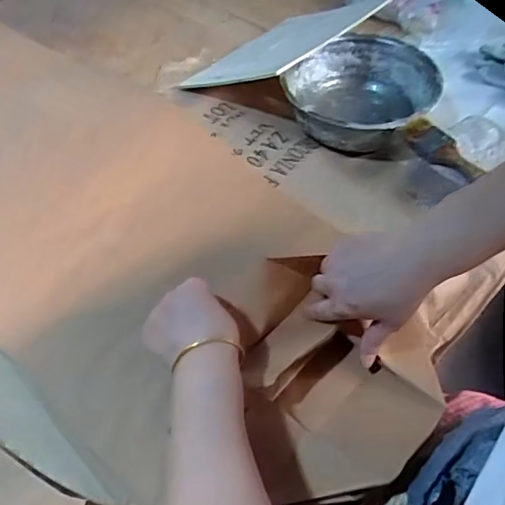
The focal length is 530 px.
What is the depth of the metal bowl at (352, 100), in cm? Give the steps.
Opposite edges: (280, 83), (443, 83)
Physical size ≈ 22.8 cm
Apparent size = 443 - 280 = 163 px
Distance from the camera = focal length · physical size / apparent size = 530 · 22.8 / 163 = 74.1 cm
